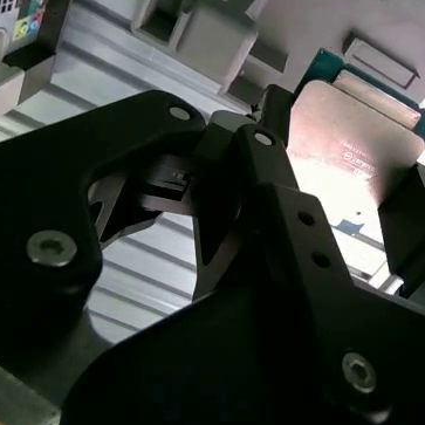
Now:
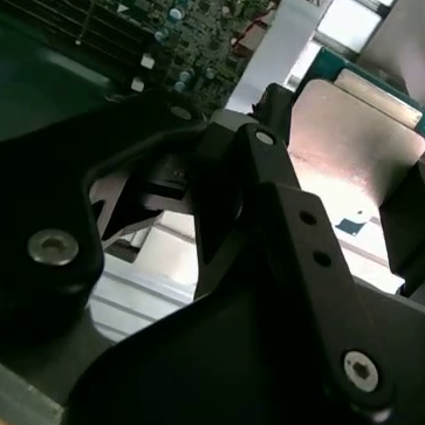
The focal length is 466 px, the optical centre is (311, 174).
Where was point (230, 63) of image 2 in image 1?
out of view
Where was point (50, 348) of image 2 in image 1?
on the gripper
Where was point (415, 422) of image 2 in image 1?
on the gripper
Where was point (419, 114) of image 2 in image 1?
moved
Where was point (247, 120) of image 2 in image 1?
on the gripper
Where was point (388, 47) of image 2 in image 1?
out of view
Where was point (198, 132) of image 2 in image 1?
on the gripper
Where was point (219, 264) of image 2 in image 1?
on the gripper
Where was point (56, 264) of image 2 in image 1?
on the gripper
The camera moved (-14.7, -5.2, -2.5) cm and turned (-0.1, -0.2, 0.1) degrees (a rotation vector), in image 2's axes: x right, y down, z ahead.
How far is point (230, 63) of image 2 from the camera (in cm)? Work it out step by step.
Same point in image 1: out of view, so can't triangulate
Depth by eye ≈ 33.8 cm
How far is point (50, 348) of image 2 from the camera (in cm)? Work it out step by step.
Same point in image 1: it moves with the camera, so can't triangulate
Depth by eye ≈ 6.2 cm
